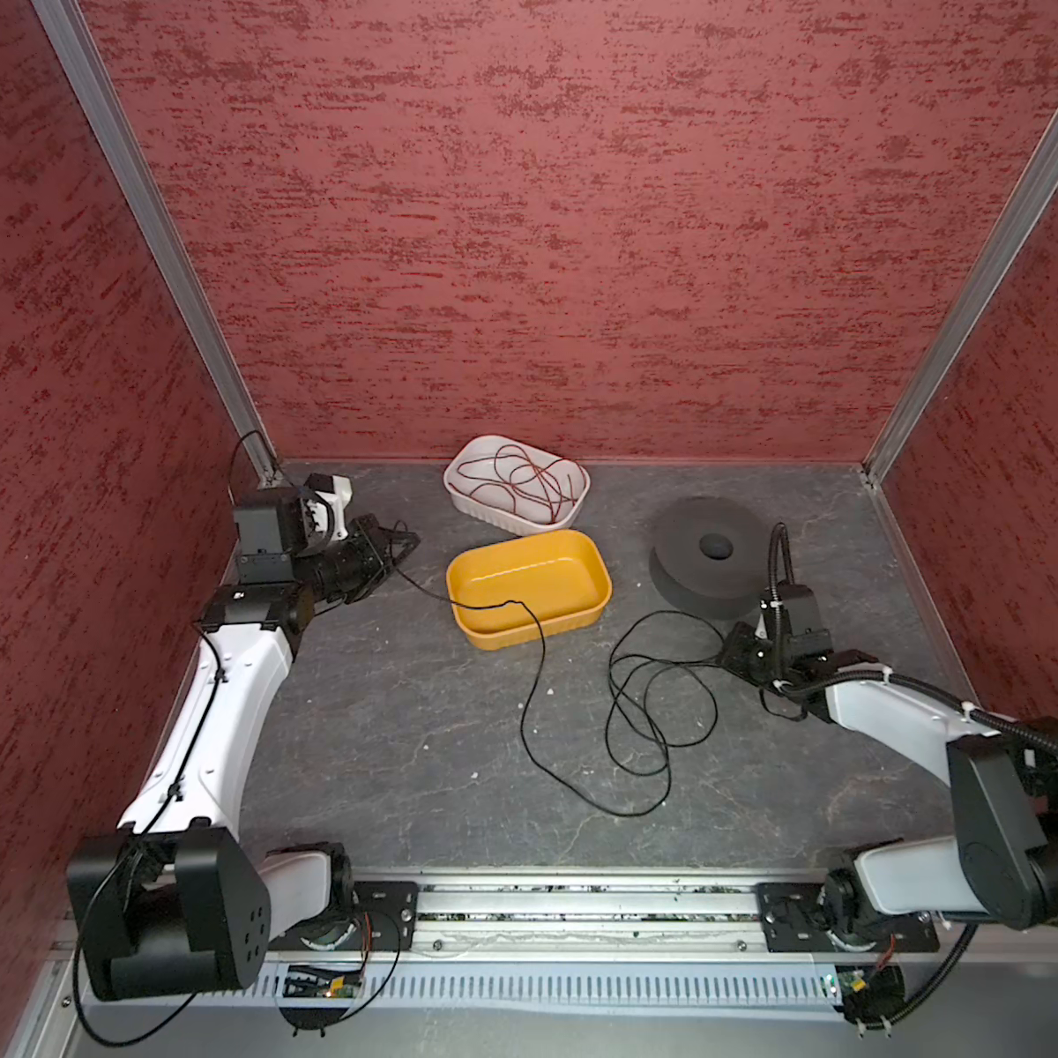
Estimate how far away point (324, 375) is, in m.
1.12
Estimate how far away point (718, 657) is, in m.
0.86
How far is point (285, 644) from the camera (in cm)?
56.0
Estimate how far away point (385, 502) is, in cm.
119.2
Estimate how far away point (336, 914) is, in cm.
69.3
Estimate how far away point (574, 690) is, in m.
0.95
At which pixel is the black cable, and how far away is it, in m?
(593, 808), 0.837 m
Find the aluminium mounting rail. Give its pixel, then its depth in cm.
(480, 912), 77.2 cm
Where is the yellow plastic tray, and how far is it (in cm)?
(562, 579), 106.8 cm
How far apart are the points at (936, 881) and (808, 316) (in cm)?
79.5
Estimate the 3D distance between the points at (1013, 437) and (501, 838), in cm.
90.4
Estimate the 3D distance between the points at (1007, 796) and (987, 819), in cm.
2.2
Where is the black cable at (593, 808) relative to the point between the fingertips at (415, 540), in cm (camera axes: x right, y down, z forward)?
22.6, 35.2, 3.6
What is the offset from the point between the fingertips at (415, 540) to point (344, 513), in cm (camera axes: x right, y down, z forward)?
-6.6, -3.2, -7.5
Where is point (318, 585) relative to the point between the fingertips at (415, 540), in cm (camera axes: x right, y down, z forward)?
-7.3, 4.5, -13.7
